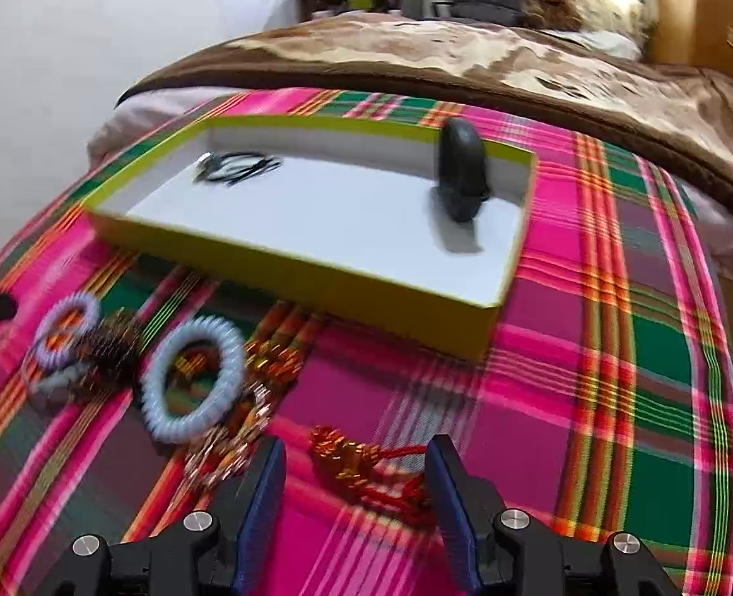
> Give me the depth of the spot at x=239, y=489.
about 8.3 centimeters
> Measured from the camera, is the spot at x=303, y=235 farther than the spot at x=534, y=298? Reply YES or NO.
YES
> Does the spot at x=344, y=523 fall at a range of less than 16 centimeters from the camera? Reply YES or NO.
YES
